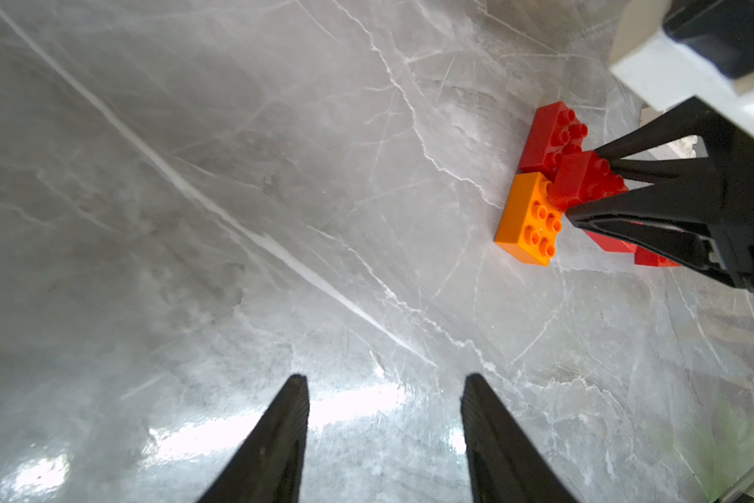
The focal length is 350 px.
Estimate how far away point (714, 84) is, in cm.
10.5
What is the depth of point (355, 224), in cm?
17.6
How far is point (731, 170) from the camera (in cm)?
13.6
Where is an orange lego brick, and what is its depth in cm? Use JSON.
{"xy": [528, 232], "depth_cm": 21.0}
